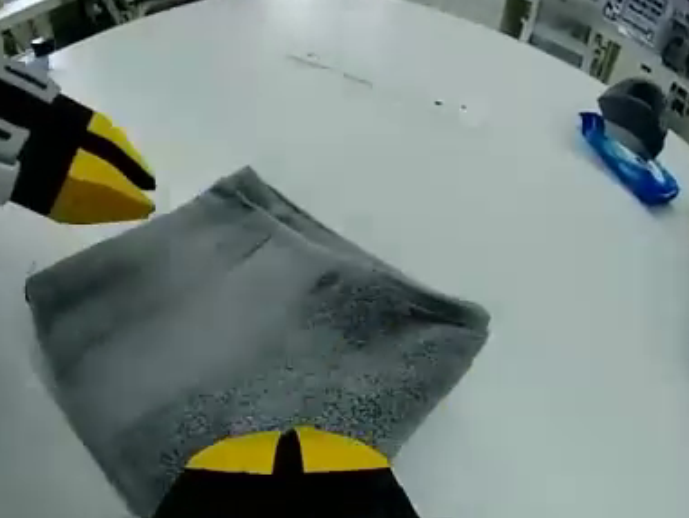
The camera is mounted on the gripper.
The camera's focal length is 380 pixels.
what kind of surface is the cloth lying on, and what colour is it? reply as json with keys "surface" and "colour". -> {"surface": "table", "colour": "white"}
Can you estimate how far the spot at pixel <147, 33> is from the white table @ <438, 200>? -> About 62.5 cm
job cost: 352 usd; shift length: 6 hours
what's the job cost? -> 352 usd
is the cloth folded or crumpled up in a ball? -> it's folded and lying fairly flat.
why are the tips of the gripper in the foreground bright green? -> they're actually yellow, not green.
